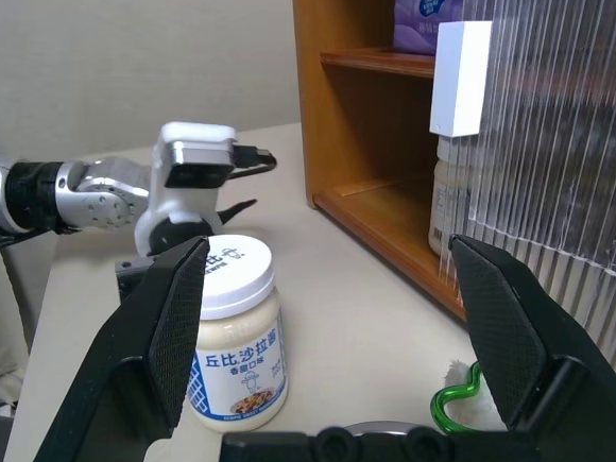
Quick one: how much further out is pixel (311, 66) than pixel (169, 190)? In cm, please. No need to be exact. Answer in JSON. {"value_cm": 9}
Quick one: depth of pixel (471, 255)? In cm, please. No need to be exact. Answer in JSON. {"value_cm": 10}
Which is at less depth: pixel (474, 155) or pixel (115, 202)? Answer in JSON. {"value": "pixel (474, 155)"}
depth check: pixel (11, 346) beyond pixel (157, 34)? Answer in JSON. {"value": true}
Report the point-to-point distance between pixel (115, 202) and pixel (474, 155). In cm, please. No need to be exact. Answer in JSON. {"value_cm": 26}
